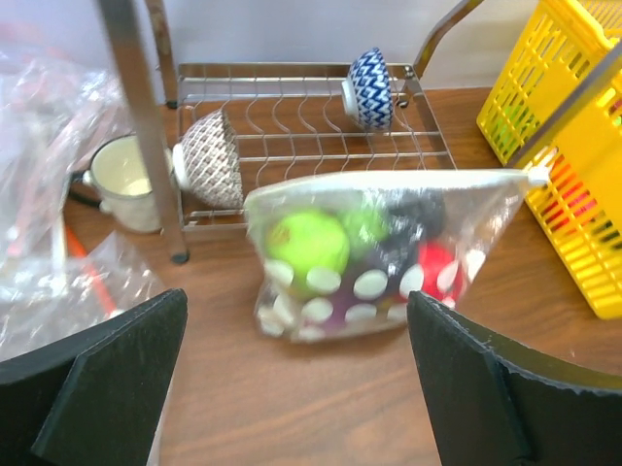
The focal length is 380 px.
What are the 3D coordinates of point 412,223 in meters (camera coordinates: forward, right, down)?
(0.320, 0.080, -0.010)

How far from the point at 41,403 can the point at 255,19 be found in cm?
55.1

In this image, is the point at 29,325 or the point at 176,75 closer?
the point at 29,325

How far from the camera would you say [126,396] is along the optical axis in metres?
0.100

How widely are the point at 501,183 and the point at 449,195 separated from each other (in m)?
0.045

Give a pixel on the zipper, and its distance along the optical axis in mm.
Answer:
(390, 179), 302 mm

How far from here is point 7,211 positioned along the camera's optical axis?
0.396 metres

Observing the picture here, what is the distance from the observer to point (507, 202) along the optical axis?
330mm

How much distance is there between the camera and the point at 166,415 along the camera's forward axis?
38.4cm

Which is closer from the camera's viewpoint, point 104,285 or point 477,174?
point 477,174

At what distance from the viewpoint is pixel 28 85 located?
41.6 cm

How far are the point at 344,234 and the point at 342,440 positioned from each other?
0.239m

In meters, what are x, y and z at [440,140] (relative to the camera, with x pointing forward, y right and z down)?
(0.564, 0.185, -0.143)

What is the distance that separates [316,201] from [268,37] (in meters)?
0.370

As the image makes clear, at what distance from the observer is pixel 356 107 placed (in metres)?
0.523

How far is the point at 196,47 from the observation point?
20.64 inches

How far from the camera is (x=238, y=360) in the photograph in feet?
1.381

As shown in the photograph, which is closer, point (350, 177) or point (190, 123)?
point (350, 177)

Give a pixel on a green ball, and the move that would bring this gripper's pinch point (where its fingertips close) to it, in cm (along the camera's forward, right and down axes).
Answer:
(310, 243), offset (15.6, 0.3, -1.9)
